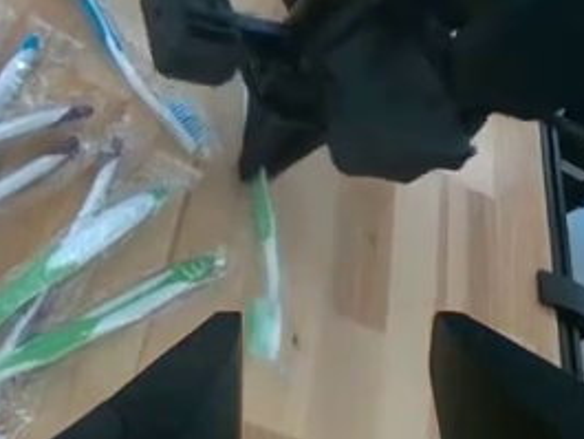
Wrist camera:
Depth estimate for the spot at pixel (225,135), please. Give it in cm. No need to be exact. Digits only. 41
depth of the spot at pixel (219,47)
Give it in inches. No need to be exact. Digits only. 12
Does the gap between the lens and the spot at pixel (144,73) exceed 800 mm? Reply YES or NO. NO
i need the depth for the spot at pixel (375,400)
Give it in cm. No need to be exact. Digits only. 38
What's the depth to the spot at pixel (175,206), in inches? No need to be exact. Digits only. 15
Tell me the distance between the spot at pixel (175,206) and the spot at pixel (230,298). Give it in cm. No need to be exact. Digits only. 6
